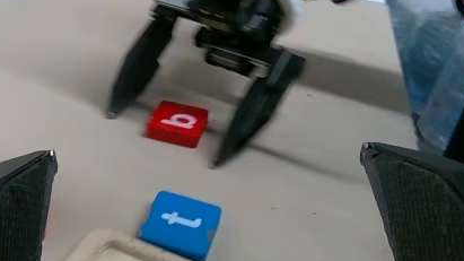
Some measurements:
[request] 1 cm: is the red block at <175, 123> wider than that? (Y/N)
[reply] Y
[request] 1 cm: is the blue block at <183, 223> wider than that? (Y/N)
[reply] Y
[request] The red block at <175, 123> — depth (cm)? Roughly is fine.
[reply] 25 cm
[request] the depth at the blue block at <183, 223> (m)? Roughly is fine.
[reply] 0.19 m
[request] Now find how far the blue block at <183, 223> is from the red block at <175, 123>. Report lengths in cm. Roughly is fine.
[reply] 7 cm
